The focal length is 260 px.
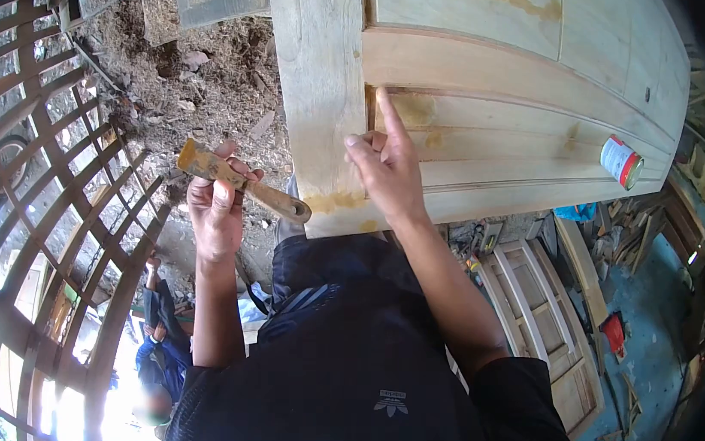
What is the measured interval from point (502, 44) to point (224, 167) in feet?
1.363

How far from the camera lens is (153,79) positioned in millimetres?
583

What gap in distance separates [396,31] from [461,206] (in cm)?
32.9

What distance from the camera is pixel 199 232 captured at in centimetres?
27.2

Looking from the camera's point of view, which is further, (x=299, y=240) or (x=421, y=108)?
(x=299, y=240)

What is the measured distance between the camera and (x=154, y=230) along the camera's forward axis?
0.964 m

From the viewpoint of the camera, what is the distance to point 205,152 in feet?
0.768

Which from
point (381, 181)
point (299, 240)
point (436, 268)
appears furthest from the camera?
point (299, 240)

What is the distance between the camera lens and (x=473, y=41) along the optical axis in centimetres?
27.6

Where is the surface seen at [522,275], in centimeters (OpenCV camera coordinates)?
(149.4, 47.1, 192.2)

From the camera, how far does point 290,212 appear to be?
29.3 cm

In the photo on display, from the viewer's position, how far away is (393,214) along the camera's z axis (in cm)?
29.2

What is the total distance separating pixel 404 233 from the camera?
1.007ft

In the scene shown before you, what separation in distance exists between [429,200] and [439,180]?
0.041m

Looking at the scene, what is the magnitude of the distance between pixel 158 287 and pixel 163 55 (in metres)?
1.545

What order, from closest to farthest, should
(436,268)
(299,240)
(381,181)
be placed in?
(381,181), (436,268), (299,240)

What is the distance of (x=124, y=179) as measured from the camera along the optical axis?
0.738 metres

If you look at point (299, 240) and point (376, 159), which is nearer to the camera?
point (376, 159)

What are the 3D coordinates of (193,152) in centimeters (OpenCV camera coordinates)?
(-15.9, -7.0, 22.5)

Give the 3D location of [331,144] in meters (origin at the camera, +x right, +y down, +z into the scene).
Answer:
(-0.029, -0.106, 0.355)

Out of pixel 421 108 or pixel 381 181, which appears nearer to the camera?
pixel 381 181

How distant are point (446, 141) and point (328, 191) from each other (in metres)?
0.204

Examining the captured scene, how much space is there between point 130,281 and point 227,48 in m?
0.988
